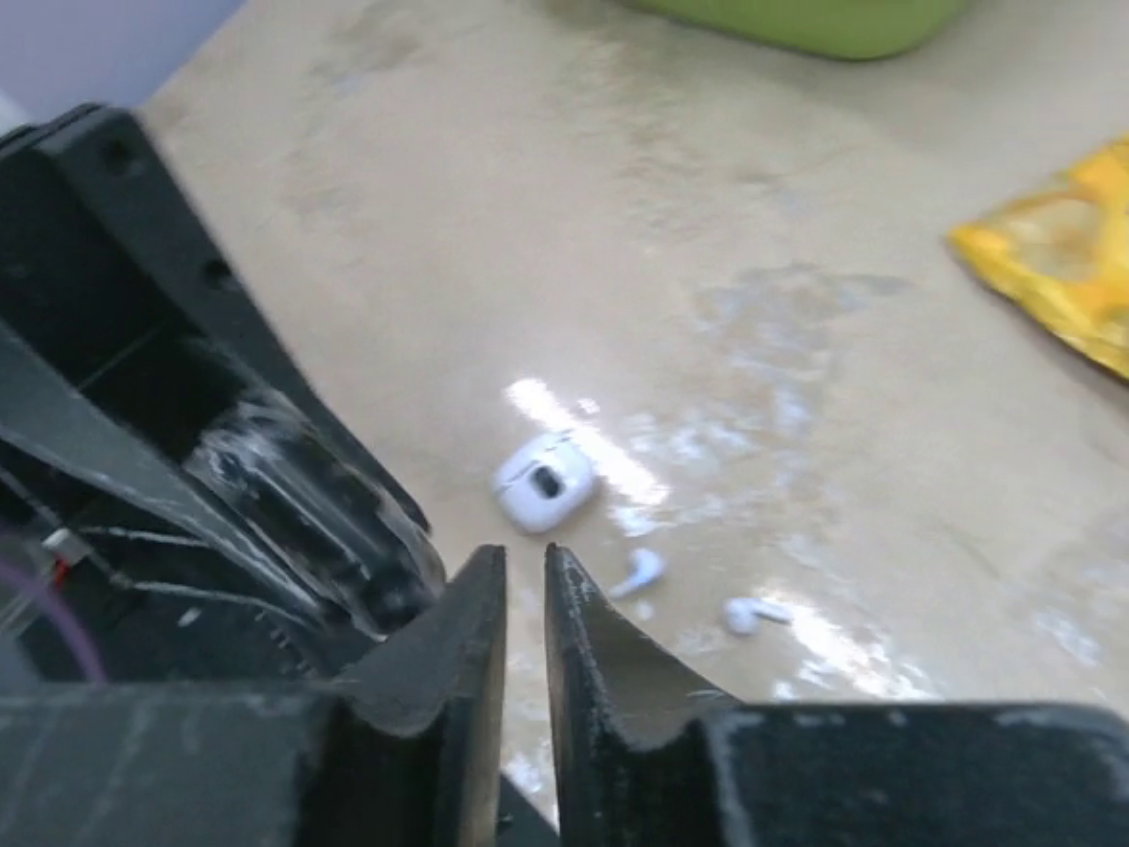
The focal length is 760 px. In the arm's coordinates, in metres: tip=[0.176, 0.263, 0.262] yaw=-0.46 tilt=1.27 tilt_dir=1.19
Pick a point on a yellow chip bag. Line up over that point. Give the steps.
Yellow chip bag: pixel (1049, 248)
Going straight down, the gripper lands at: (656, 689)
Error right in the picture ≈ 0.212 m
Error up in the picture ≈ 0.203 m
Picture right, in the arm's axes = (cos(yaw), sin(yaw)) = (cos(-0.46), sin(-0.46)) = (0.896, -0.444)
Picture up, in the arm's axes = (-sin(yaw), cos(yaw)) = (0.444, 0.896)
Move = error right * picture right + error up * picture up = 0.212 * (0.896, -0.444) + 0.203 * (0.444, 0.896) = (0.280, 0.088) m
New position = tip + move = (0.176, 0.263) + (0.280, 0.088) = (0.456, 0.351) m
Distance to move = sqrt(0.280^2 + 0.088^2) = 0.294 m
Lined up to begin with (within 0.02 m)? 0.294 >= 0.02, so no
